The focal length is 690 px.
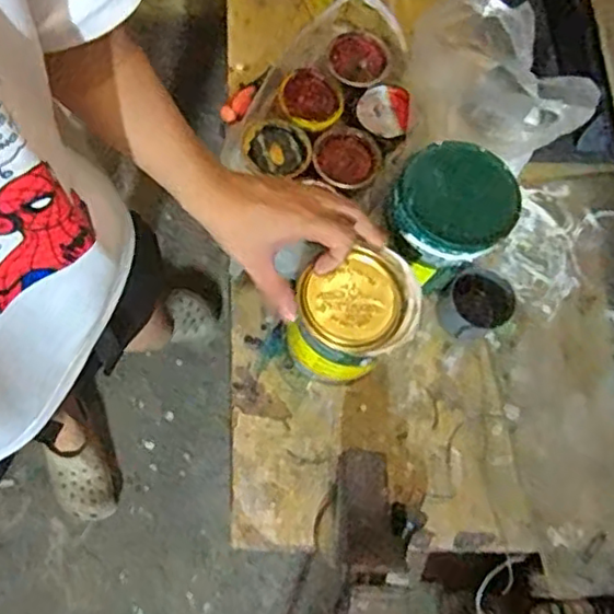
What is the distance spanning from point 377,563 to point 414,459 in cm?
13.8

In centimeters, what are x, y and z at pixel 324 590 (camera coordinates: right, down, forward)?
(2.5, 53.7, 135.0)

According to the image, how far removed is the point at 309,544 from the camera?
67.9 cm

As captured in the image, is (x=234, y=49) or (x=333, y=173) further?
(x=234, y=49)

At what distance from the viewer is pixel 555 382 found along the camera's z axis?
78.0 centimetres

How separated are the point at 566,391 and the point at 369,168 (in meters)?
0.311

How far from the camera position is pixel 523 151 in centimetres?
73.7

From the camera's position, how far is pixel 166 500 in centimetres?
132.2

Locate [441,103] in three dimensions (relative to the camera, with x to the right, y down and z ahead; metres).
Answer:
(0.137, -0.216, 0.759)

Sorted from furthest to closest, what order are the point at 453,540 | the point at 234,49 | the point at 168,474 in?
the point at 168,474 → the point at 234,49 → the point at 453,540

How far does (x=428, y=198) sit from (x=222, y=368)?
32.75 inches

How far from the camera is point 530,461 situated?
0.761 m

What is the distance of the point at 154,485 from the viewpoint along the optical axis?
4.346 ft

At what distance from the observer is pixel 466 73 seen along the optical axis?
0.772 m

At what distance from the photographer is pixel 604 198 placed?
2.797ft

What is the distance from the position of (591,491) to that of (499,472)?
0.095 meters

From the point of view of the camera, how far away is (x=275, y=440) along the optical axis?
706 millimetres

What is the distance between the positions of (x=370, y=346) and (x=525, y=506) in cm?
25.7

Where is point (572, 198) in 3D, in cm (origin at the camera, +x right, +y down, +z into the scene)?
(29.4, -12.4, 84.3)

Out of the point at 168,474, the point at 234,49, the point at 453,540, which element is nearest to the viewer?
the point at 453,540

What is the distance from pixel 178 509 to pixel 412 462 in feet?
2.429

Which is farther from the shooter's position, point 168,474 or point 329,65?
point 168,474

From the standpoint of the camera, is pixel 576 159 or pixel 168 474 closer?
pixel 576 159
